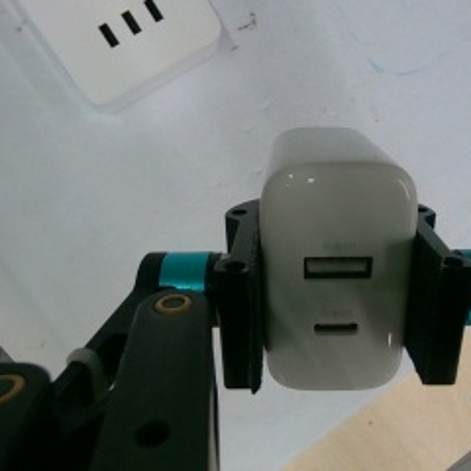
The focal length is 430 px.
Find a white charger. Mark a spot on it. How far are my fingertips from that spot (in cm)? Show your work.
Where the fingertips would meet: pixel (317, 267), depth ≈ 11.2 cm
White charger: pixel (338, 207), depth ≈ 9.0 cm
Forward = object depth - fingertip depth = 9.0 - 11.2 = -2.2 cm
Right of the fingertips ≈ 0.3 cm
Down from the fingertips ≈ -1.4 cm
Total distance = √(forward² + right² + down²) = √((-2.2)² + 0.3² + (-1.4)²) = 2.6 cm
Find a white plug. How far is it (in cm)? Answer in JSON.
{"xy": [124, 44], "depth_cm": 23.1}
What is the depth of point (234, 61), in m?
0.273
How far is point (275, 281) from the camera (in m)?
0.095
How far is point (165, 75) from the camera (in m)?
0.250
